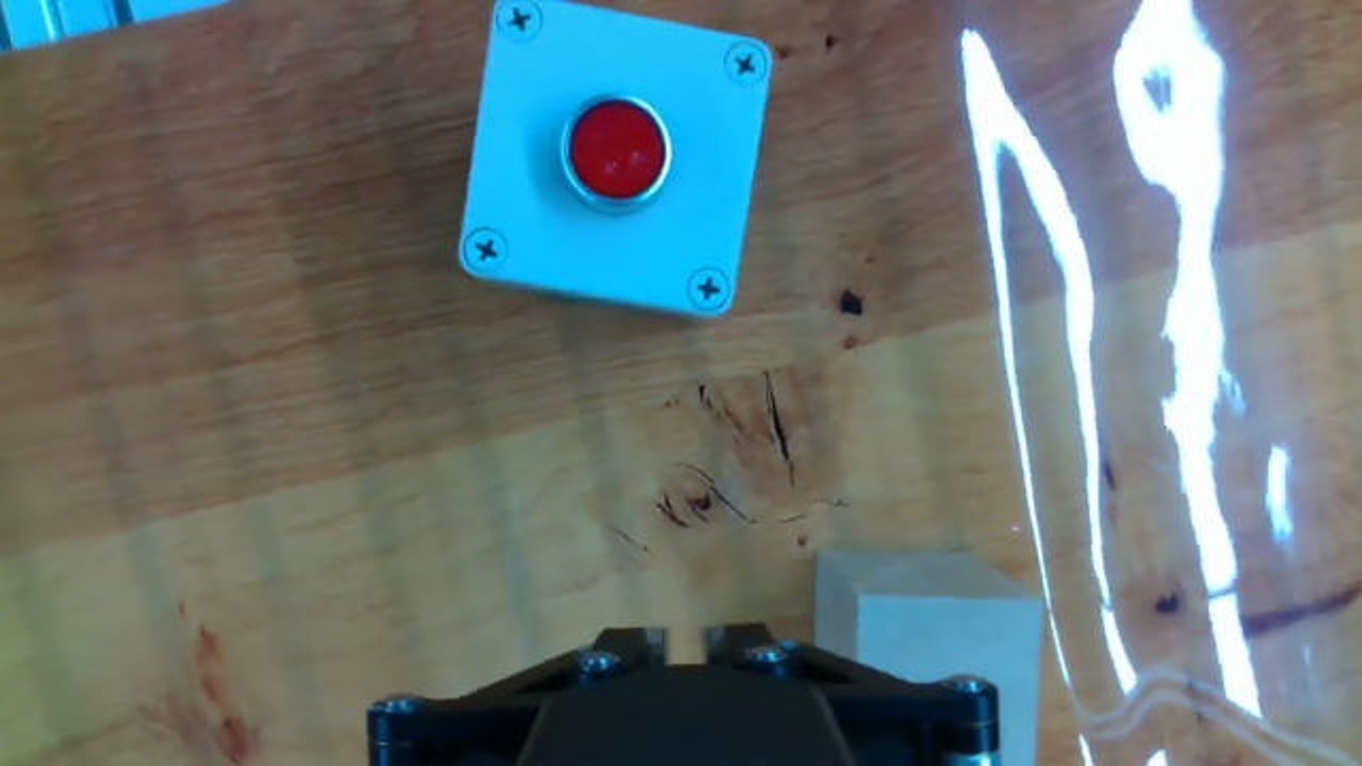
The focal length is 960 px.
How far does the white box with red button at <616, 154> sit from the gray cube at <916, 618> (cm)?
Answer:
16.5
